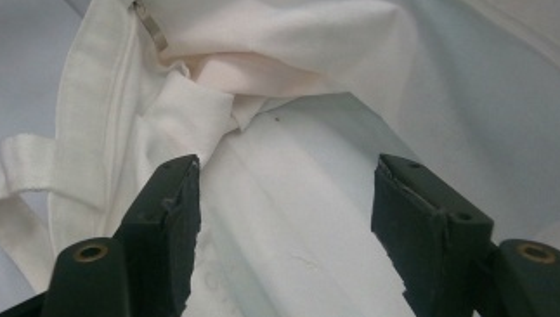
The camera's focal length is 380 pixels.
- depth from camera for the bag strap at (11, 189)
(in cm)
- Close to 14.3 cm.
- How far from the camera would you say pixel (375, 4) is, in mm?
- It's about 184 mm away.
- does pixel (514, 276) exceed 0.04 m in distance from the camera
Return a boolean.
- True
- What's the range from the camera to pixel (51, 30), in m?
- Close to 0.340 m.
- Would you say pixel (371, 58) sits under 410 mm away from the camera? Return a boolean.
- True
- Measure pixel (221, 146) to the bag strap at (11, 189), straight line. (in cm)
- About 12.4 cm apart.
